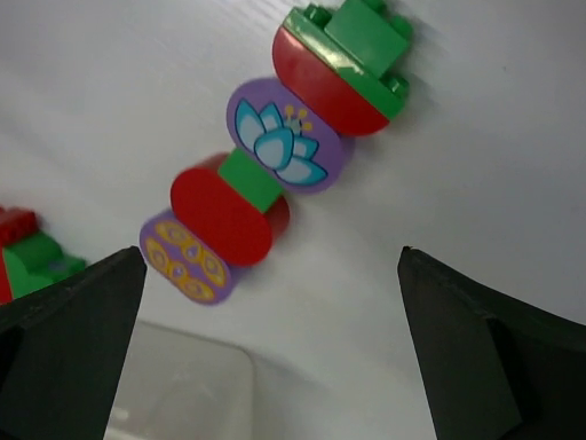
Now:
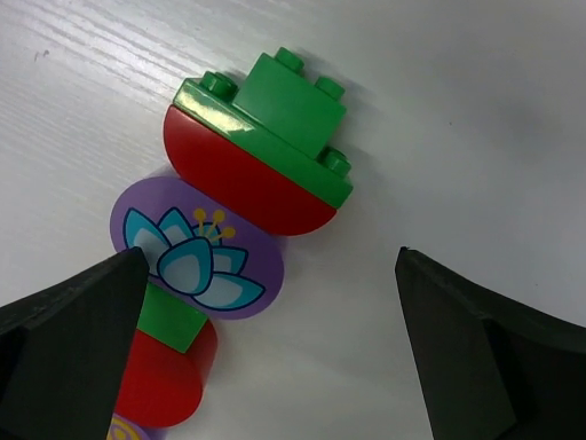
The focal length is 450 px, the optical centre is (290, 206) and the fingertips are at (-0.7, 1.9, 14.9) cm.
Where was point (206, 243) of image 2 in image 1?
[290, 132]
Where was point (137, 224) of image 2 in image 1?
[245, 110]
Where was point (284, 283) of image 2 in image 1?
[344, 171]
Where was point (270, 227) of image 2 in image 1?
[338, 127]
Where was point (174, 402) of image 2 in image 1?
[251, 248]
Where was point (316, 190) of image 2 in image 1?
[376, 104]
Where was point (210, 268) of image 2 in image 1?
[290, 152]
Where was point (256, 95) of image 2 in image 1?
[343, 25]
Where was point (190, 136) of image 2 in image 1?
[290, 51]
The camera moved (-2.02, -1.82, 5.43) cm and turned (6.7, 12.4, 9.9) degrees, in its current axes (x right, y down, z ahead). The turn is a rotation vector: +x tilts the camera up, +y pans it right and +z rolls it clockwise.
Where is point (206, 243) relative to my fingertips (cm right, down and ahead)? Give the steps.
Match in image 1: (290, 132)
Lens distortion: small
With the camera's turn undone = (290, 132) rotated by (-6.7, -12.4, -9.9) degrees = (184, 194)
Parallax in y = 194 - 243 = -49 px
Pixels from centre = 194 - 206 = -12 px
Depth = (focal length * move down - pixels from centre * move ahead) / parallax = (450 * (-1.82) - (-12) * 5.43) / (-49) = (-819 - (-65.16)) / (-49) = -753.84 / (-49) = 15.4 cm
Right of the camera = (x - centre x) * depth / focal length = (206 - 290) * 15.4 / 450 = -2.9 cm
Down from the camera = (y - centre y) * depth / focal length = (243 - 206) * 15.4 / 450 = 1.3 cm
Offset = (right, down, depth) - fingertips = (-2.9, 1.3, 15.4) - (-0.7, 1.9, 14.9) = (-2.2, -0.6, 0.5) cm
Between the fingers? maybe
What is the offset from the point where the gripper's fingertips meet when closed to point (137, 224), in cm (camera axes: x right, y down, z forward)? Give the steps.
Match in image 1: (245, 110)
Lens distortion: small
With the camera's turn undone = (245, 110) rotated by (-6.7, -12.4, -9.9) degrees = (133, 178)
Parallax in y = 178 - 224 = -46 px
Pixels from centre = 178 - 206 = -28 px
Depth = (focal length * move down - pixels from centre * move ahead) / parallax = (450 * (-1.82) - (-28) * 5.43) / (-46) = (-819 - (-152.04)) / (-46) = -666.96 / (-46) = 14.5 cm
Right of the camera = (x - centre x) * depth / focal length = (137 - 290) * 14.5 / 450 = -4.9 cm
Down from the camera = (y - centre y) * depth / focal length = (224 - 206) * 14.5 / 450 = 0.6 cm
Offset = (right, down, depth) - fingertips = (-4.9, 0.6, 14.5) - (-0.7, 1.9, 14.9) = (-4.2, -1.3, -0.4) cm
Between the fingers? maybe
